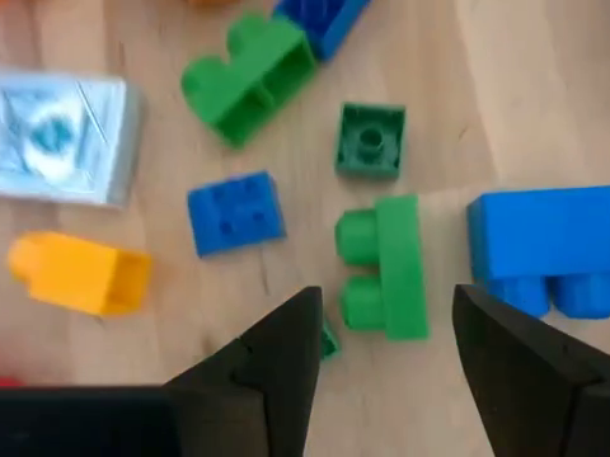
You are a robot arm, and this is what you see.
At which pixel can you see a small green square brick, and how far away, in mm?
x=370, y=137, 195mm
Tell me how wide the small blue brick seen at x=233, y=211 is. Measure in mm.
43
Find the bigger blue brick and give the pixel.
x=554, y=249
